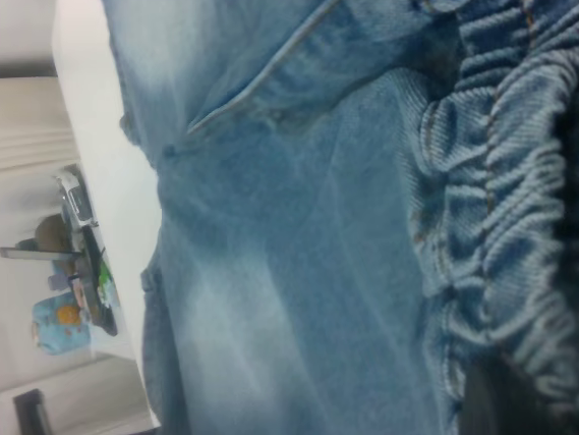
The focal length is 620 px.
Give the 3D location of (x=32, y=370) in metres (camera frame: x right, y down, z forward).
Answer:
(-0.924, 0.550, 2.228)

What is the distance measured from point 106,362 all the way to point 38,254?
0.510 meters

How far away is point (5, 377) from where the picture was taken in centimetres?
219.8

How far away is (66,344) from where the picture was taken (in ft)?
7.096

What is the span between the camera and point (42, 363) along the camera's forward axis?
223.9 cm

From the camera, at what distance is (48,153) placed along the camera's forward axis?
3.158ft

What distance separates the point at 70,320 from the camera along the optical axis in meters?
2.155

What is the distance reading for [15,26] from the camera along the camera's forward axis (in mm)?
823

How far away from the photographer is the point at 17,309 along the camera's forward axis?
7.244 feet

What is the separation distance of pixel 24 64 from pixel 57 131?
10.7cm

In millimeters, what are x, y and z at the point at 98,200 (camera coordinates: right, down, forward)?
(-246, -22, 799)

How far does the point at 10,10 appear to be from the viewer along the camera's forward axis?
0.778 m
